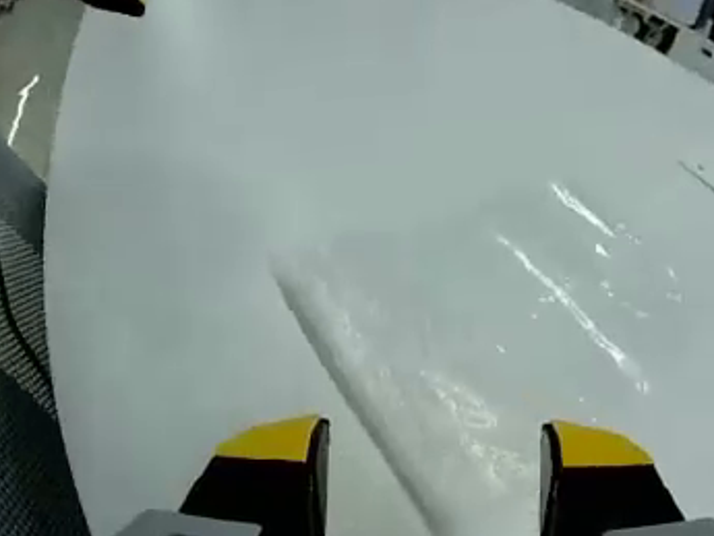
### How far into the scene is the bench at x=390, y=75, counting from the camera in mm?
About 429mm.

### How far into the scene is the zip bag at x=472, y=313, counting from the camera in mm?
About 230mm.

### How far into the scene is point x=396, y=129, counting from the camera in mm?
About 352mm.

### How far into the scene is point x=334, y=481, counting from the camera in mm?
About 166mm.

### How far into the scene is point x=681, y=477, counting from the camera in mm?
About 161mm.

